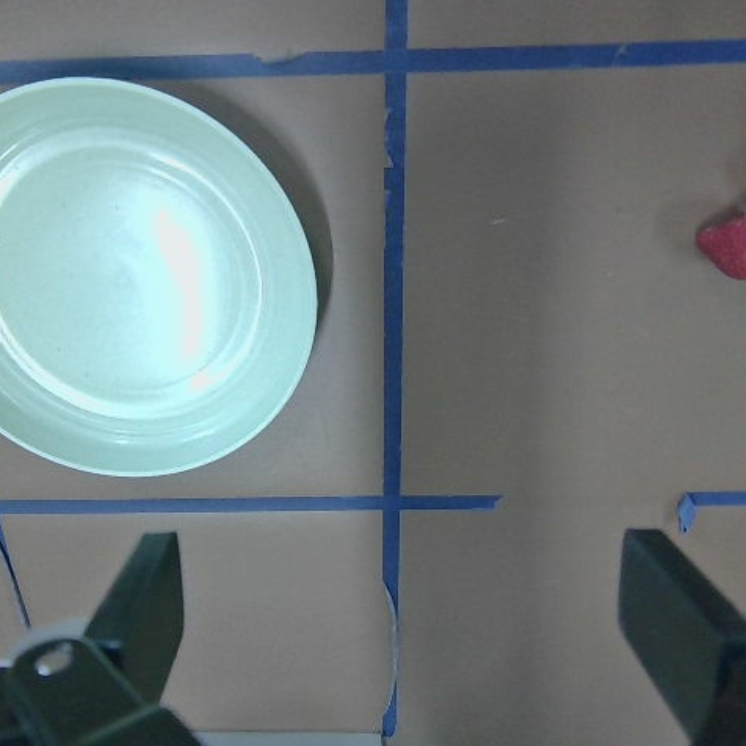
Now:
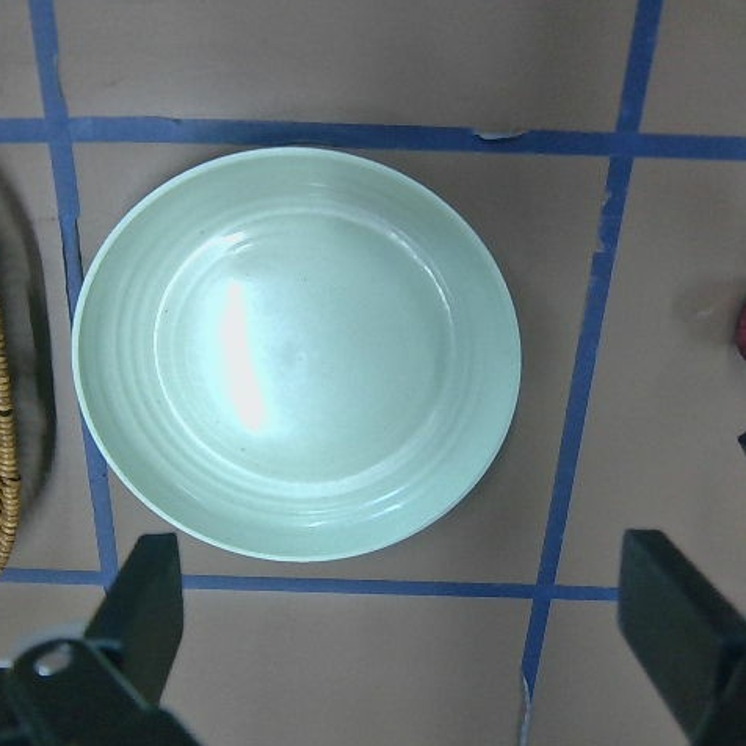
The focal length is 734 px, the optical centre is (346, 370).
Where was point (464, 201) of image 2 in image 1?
[255, 124]
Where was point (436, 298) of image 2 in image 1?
[238, 218]
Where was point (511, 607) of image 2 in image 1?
[363, 519]
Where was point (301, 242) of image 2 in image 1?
[107, 171]
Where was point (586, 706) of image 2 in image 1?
[452, 616]
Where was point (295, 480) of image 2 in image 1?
[137, 402]
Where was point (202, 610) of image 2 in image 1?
[77, 534]
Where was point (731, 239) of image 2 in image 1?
[512, 147]
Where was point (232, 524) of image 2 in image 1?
[80, 445]
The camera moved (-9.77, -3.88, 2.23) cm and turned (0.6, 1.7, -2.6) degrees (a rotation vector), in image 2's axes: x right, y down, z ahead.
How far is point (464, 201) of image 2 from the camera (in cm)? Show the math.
Match in image 1: (255, 124)
Lens distortion: small
Corrected for the turn = (255, 124) rotated by (-0.6, -1.7, 2.6) degrees = (244, 127)
Disparity in x = 244 - 464 = -220 px
Pixels from centre = 244 - 346 = -102 px
Depth = (focal length * move right - pixels from centre * move ahead) / disparity = (734 * (-9.77) - (-102) * 2.23) / (-220) = (-7171.18 - (-227.46)) / (-220) = -6943.72 / (-220) = 31.6 cm
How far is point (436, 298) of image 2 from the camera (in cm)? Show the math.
Match in image 1: (238, 218)
Lens distortion: small
Corrected for the turn = (238, 218) rotated by (-0.6, -1.7, 2.6) degrees = (223, 220)
Disparity in x = 223 - 436 = -213 px
Pixels from centre = 223 - 346 = -123 px
Depth = (focal length * move right - pixels from centre * move ahead) / disparity = (734 * (-9.77) - (-123) * 2.23) / (-213) = (-7171.18 - (-274.29)) / (-213) = -6896.89 / (-213) = 32.4 cm
